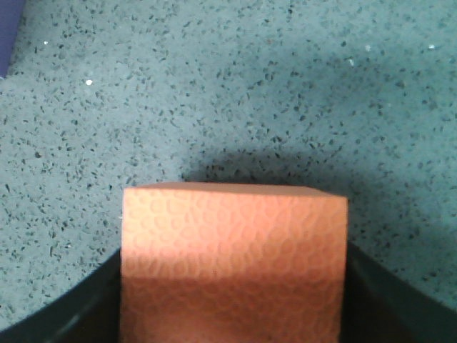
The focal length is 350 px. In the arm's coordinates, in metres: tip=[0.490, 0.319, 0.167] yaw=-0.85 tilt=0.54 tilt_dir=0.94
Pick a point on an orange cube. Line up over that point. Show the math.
Orange cube: at (229, 262)
Spot straight below the gripper: (235, 259)
Error right in the picture ≈ 0.001 m
Error up in the picture ≈ 0.002 m
Picture right, in the arm's axes = (cos(yaw), sin(yaw)) = (cos(-0.85), sin(-0.85)) = (0.660, -0.751)
Picture up, in the arm's axes = (-sin(yaw), cos(yaw)) = (0.751, 0.660)
Move = error right × picture right + error up × picture up = 0.001 × (0.660, -0.751) + 0.002 × (0.751, 0.660) = (0.002, 0.001) m
Target = tip + move = (0.490, 0.319) + (0.002, 0.001) = (0.492, 0.320) m
Distance to move = √(0.002² + 0.001²) = 0.002 m
Lined up to begin with (within 0.02 m)? 0.002 < 0.02, so yes
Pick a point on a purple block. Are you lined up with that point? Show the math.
Purple block: at (10, 24)
Spot straight below the gripper: (235, 259)
Error right in the picture ≈ -0.110 m
Error up in the picture ≈ 0.110 m
Picture right, in the arm's axes = (cos(yaw), sin(yaw)) = (cos(-0.85), sin(-0.85)) = (0.660, -0.751)
Picture up, in the arm's axes = (-sin(yaw), cos(yaw)) = (0.751, 0.660)
Move = error right × picture right + error up × picture up = -0.110 × (0.660, -0.751) + 0.110 × (0.751, 0.660) = (0.010, 0.155) m
Target = tip + move = (0.490, 0.319) + (0.010, 0.155) = (0.500, 0.474) m
Distance to move = √(0.010² + 0.155²) = 0.155 m
Lined up (within 0.02 m)? 0.155 ≥ 0.02, so no
